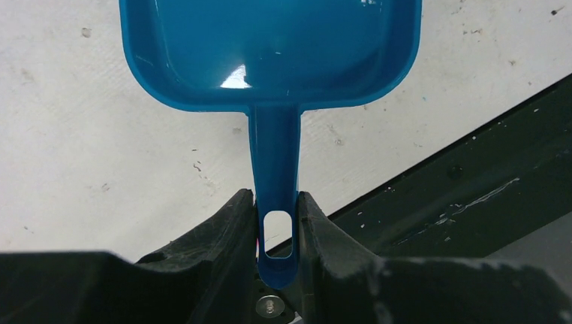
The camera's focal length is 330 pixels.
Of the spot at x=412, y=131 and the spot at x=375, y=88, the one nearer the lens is the spot at x=375, y=88.
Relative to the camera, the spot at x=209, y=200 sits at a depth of 29.8 cm.
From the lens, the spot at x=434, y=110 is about 27.9 cm away.
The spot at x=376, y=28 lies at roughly 13.2 cm from the camera.
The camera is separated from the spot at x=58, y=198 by 28.7 cm.
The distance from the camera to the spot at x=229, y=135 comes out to 27.6 cm.
